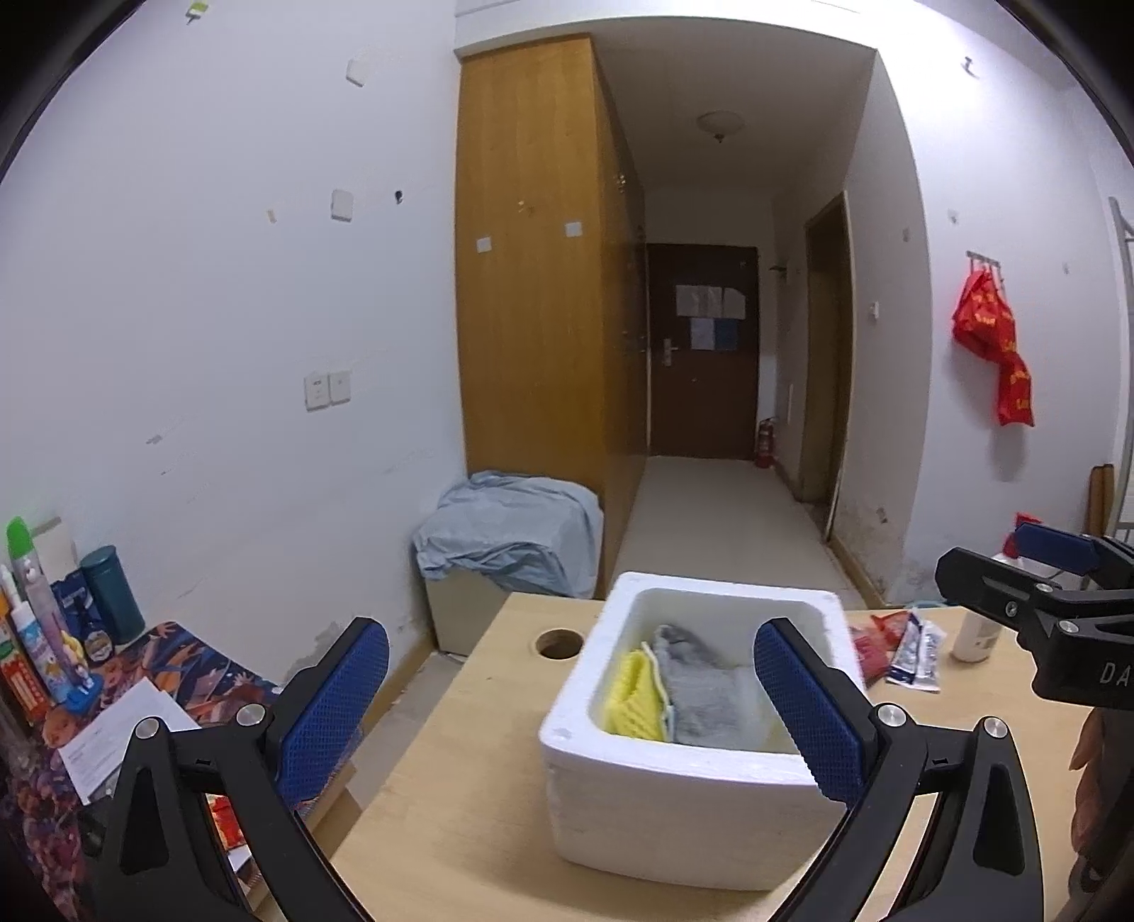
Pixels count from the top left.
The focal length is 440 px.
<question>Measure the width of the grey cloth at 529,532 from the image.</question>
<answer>Approximately 65.2 centimetres</answer>
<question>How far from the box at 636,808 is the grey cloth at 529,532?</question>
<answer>Approximately 119.4 centimetres</answer>
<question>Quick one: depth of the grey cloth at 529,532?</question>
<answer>Approximately 136.5 centimetres</answer>
